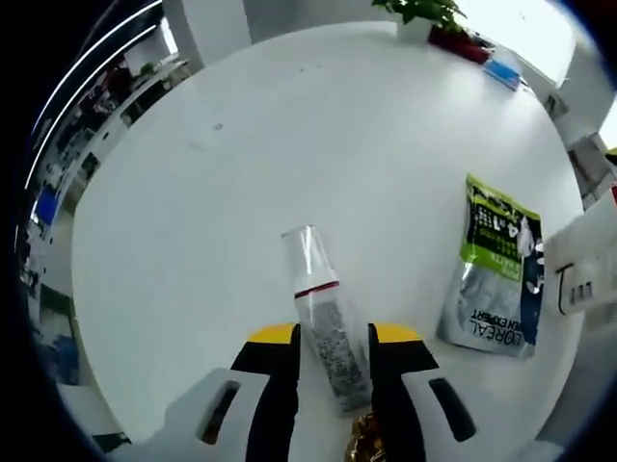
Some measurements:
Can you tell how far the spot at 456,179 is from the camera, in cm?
16.7 centimetres
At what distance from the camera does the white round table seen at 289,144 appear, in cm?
19.5 centimetres
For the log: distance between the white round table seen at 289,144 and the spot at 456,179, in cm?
17.3 centimetres
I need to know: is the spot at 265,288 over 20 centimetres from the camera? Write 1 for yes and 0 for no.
0
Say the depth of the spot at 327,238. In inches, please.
6.0 inches
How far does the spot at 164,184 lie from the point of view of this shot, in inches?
7.7 inches
